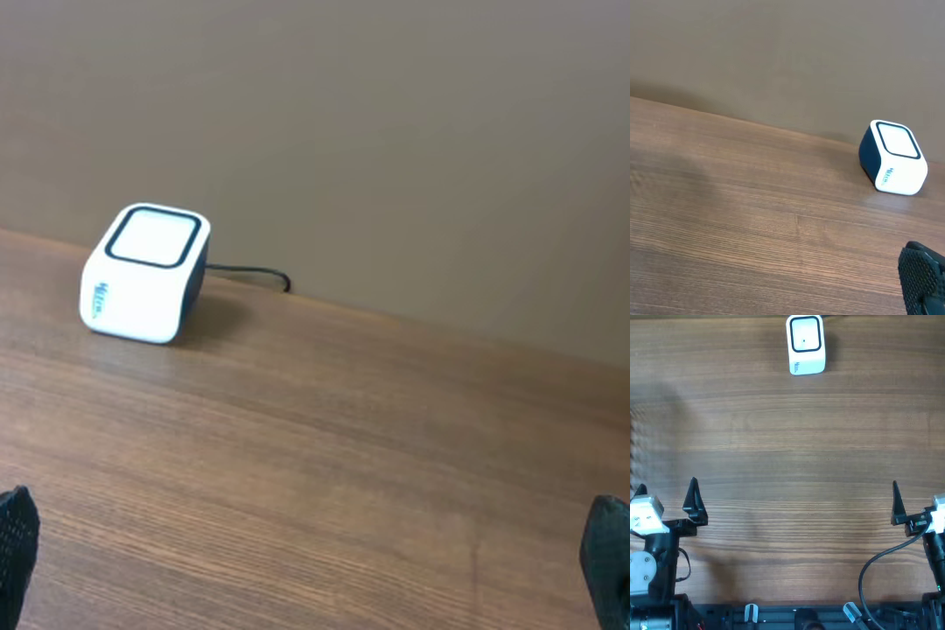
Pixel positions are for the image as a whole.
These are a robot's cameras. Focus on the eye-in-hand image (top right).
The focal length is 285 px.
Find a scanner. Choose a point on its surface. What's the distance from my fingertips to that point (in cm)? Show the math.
Where the fingertips would meet: pixel (752, 258), depth ≈ 9.5 cm
Scanner: pixel (893, 158), depth ≈ 47.5 cm
Forward = object depth − fingertip depth = 47.5 − 9.5 = 38.0 cm
Right of the fingertips ≈ 23.3 cm
Down from the fingertips ≈ -3.4 cm
Straight-line distance = √(forward² + right² + down²) = √(38.0² + 23.3² + (-3.4)²) = 44.7 cm
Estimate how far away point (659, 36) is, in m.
0.554
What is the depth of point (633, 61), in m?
0.581
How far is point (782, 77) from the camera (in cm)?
58.3
